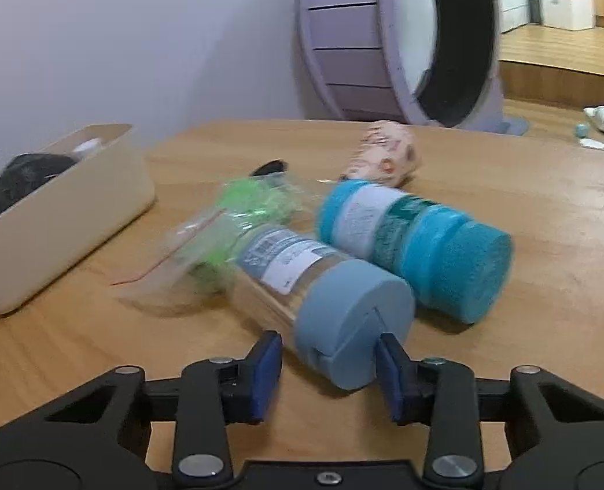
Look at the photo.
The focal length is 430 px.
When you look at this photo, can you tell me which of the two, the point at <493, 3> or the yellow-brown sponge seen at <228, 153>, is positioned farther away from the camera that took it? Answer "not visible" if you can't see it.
not visible
